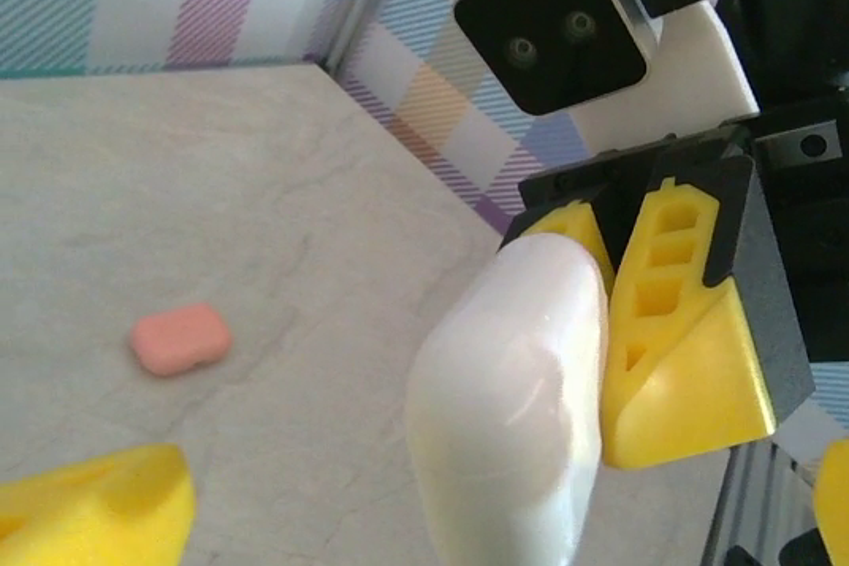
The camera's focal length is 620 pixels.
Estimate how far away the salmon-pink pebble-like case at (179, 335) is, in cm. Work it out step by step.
Actual size ≈ 4.5 cm
Edges: (173, 309), (189, 372)
Size in the image = sqrt((189 - 173)^2 + (372 - 309)^2) = 65 px
Distance from the camera = focal length * actual size / size in the image = 620 * 4.5 / 65 = 42.9 cm
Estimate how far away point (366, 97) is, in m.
0.90
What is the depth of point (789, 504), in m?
0.68
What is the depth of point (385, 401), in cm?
48.9
